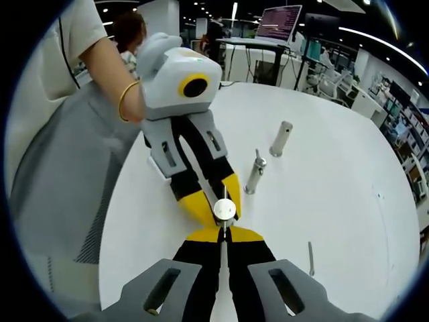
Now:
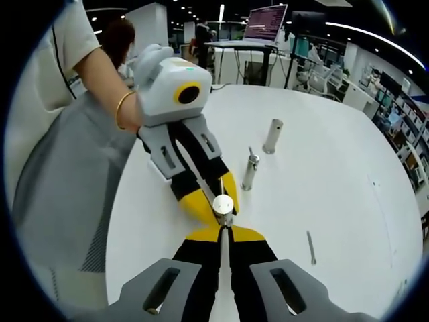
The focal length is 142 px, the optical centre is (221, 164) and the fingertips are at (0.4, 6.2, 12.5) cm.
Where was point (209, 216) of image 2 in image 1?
[209, 219]
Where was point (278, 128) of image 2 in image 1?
[287, 130]
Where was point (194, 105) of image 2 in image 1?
[201, 100]
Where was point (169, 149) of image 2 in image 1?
[170, 145]
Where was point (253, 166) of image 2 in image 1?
[258, 170]
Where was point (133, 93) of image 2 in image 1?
[136, 84]
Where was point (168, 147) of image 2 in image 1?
[170, 143]
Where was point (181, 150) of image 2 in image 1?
[184, 147]
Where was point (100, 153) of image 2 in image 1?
[102, 144]
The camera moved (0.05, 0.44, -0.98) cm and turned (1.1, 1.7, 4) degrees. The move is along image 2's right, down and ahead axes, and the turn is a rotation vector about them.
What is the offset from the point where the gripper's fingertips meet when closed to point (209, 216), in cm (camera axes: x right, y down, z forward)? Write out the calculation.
In image 1: (209, 219)
Lens distortion: small
With the camera's turn undone = (209, 219) rotated by (-1.1, -1.7, -4) degrees = (209, 223)
Parallax in y = 223 - 216 = 7 px, too small to triangulate
Depth ≈ 13.1 cm
Right of the camera ≈ -1.1 cm
Down from the camera ≈ 5.1 cm
From the fingertips = (right, down, depth) - fingertips = (-1.1, 5.1, 13.1) - (0.4, 6.2, 12.5) = (-1.5, -1.1, 0.6) cm
Between the fingers? maybe
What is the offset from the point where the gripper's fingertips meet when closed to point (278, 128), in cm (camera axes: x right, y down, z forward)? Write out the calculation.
In image 1: (287, 130)
Lens distortion: small
With the camera's turn undone = (287, 130) rotated by (-1.1, -1.7, -4) degrees = (279, 129)
Parallax in x = 279 - 278 = 1 px, too small to triangulate
Depth ≈ 21.8 cm
Right of the camera ≈ 9.5 cm
Down from the camera ≈ -6.0 cm
From the fingertips = (right, down, depth) - fingertips = (9.5, -6.0, 21.8) - (0.4, 6.2, 12.5) = (9.1, -12.2, 9.3) cm
Between the fingers? no
